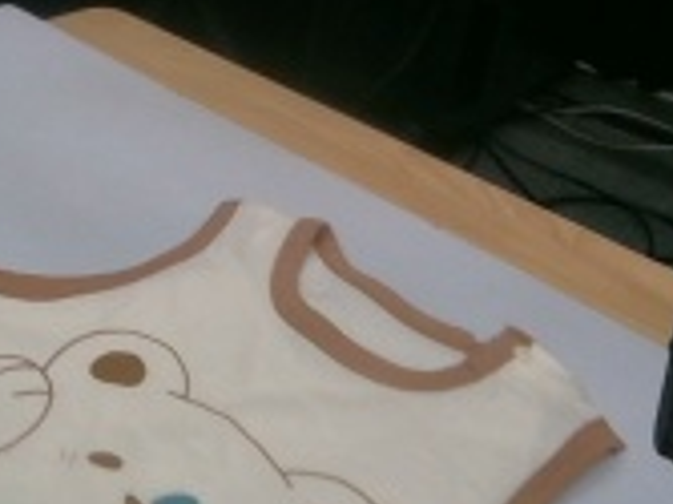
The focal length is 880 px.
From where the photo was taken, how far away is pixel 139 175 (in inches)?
18.72

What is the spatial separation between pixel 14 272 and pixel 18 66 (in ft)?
0.77

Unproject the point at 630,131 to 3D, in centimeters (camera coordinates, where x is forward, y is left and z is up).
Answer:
(207.2, -63.9, 26.9)

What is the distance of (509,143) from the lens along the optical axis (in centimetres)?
195.6

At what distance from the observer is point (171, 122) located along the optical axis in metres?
0.53

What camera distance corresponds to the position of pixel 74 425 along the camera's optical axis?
0.32 m

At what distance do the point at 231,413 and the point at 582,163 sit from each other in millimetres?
1685

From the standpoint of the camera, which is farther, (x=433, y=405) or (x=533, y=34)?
(x=533, y=34)

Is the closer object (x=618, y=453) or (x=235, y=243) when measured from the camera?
(x=618, y=453)

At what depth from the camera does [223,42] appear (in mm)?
1642

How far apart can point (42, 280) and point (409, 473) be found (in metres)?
0.18

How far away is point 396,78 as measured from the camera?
1.69 m

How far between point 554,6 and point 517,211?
1513 mm

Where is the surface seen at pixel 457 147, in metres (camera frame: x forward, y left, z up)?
(1.842, -0.236, 0.213)

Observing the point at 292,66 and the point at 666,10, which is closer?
the point at 292,66

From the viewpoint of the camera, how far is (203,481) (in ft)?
1.02

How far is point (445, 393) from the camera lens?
368 mm

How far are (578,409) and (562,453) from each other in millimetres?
29

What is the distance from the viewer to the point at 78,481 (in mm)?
298

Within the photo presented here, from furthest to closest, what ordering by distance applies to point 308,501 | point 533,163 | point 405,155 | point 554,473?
point 533,163 > point 405,155 > point 554,473 > point 308,501

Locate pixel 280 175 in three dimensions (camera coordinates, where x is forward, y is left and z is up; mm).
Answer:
(497, 33, 43)

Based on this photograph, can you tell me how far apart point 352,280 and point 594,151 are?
5.417ft

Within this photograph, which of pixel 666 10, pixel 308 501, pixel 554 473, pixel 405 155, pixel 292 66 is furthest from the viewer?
pixel 666 10
